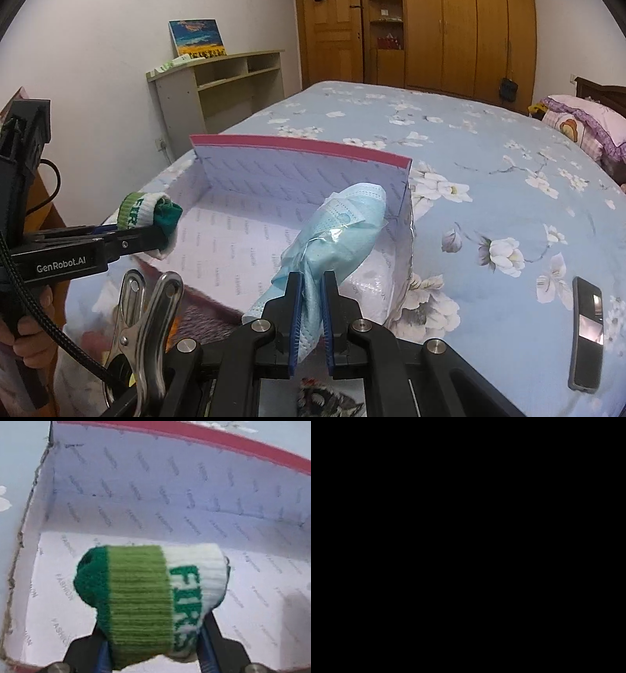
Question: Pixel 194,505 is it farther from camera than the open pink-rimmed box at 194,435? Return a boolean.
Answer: true

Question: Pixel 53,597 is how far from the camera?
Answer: approx. 0.194 m

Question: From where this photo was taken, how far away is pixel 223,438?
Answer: approx. 0.210 m

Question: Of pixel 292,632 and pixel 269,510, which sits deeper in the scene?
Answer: pixel 269,510

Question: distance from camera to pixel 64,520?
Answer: approx. 0.232 m

